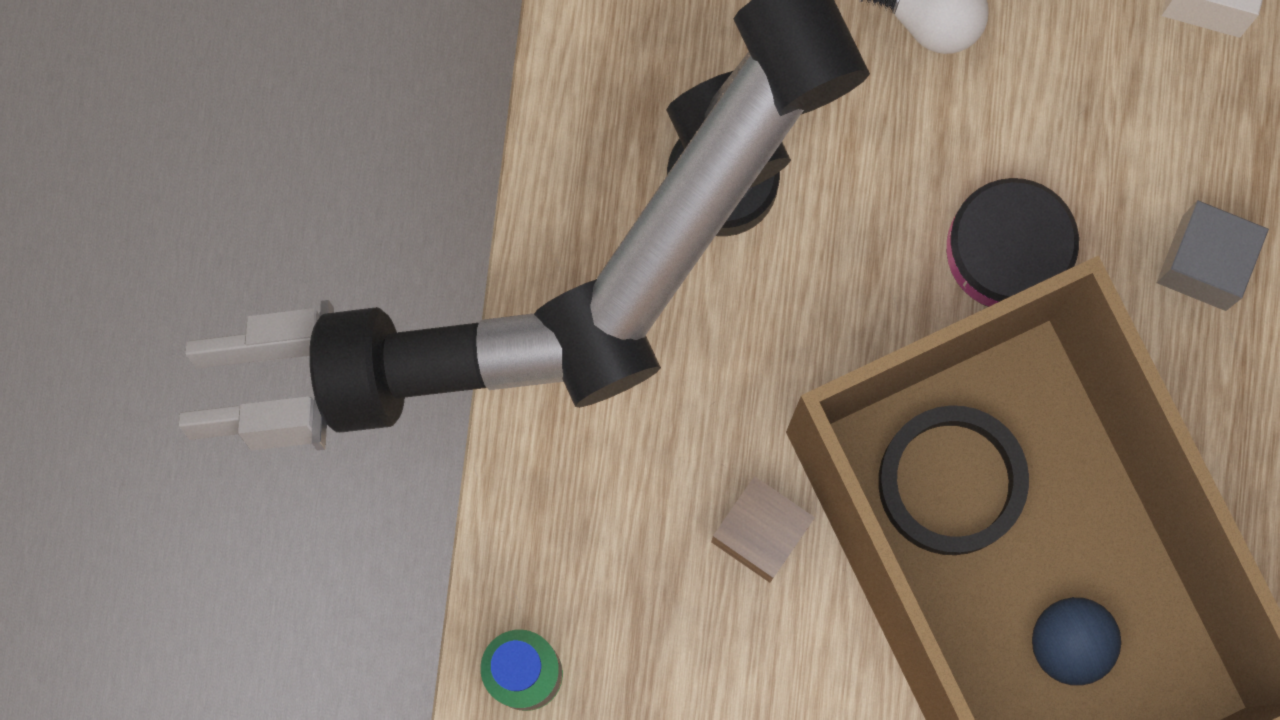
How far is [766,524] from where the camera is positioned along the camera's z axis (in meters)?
1.65

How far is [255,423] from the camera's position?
1.57 m

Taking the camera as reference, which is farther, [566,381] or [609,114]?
[609,114]

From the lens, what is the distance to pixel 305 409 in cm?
156.9

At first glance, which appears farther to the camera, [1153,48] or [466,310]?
[466,310]

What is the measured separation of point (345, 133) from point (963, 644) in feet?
3.36

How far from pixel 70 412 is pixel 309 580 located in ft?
0.92

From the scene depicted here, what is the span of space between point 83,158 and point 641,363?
1100 mm

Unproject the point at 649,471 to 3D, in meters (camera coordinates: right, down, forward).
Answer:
(0.006, 0.074, 1.699)

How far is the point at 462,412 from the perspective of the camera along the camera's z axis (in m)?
2.43

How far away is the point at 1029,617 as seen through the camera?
168.0cm

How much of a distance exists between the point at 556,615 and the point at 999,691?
0.29 metres

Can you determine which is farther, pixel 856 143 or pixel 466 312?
pixel 466 312

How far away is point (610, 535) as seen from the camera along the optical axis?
1.69m

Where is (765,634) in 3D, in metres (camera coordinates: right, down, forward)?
(0.082, 0.180, 1.682)

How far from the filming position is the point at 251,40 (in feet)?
8.18

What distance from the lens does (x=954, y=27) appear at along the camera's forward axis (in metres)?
1.70

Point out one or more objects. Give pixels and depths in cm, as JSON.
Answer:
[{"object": "block", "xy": [762, 529], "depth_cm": 164.5}, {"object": "can", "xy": [1010, 239], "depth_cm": 168.7}]
